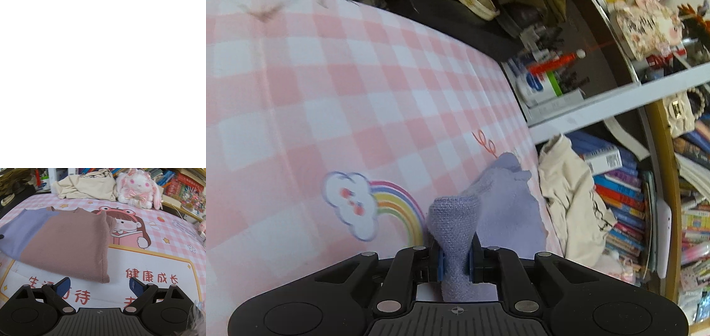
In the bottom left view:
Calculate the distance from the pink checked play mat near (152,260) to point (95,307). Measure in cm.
Just about 17.3 cm.
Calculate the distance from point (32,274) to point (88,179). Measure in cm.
Just about 48.0 cm.
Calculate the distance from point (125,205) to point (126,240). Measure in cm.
Just about 22.6 cm.
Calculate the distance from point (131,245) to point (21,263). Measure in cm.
Just about 28.4 cm.
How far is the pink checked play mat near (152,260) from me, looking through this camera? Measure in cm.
The pink checked play mat near (152,260) sits about 24.3 cm away.
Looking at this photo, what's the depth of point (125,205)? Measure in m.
The camera is 0.426 m from point (125,205).
